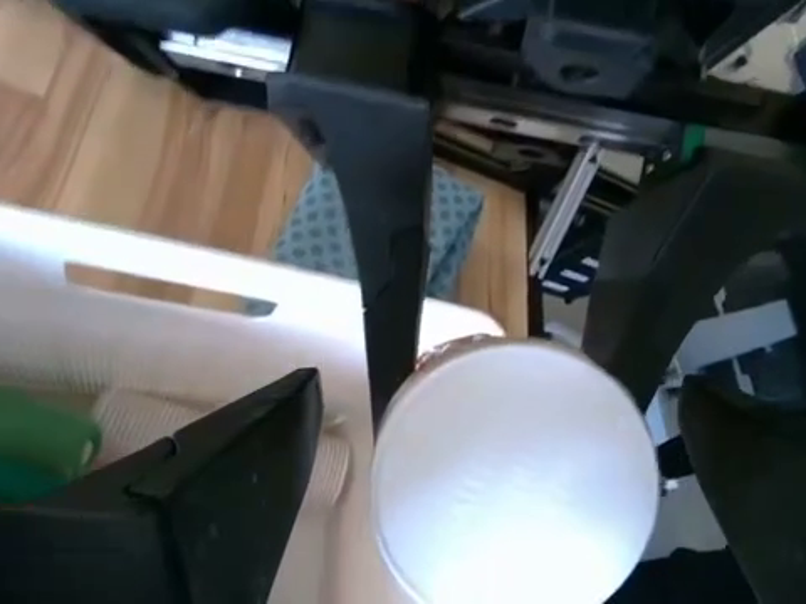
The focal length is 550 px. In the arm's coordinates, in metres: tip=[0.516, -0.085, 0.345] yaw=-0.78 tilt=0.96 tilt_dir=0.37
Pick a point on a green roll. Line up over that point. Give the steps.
Green roll: pixel (4, 440)
Going straight down, the gripper lands at: (510, 401)
Error right in the picture ≈ -0.126 m
Error up in the picture ≈ 0.036 m (as if seen from straight overhead; perspective puts the point's pixel below the landing spot)
Picture right, in the arm's axes = (cos(yaw), sin(yaw)) = (cos(-0.78), sin(-0.78)) = (0.711, -0.703)
Picture up, in the arm's axes = (-sin(yaw), cos(yaw)) = (0.703, 0.711)
Move = error right × picture right + error up × picture up = -0.126 × (0.711, -0.703) + 0.036 × (0.703, 0.711) = (-0.064, 0.114) m
Target = tip + move = (0.516, -0.085) + (-0.064, 0.114) = (0.452, 0.029) m
Distance to move = √((-0.064)² + 0.114²) = 0.131 m
Lined up to begin with (within 0.02 m)? 0.131 ≥ 0.02, so no
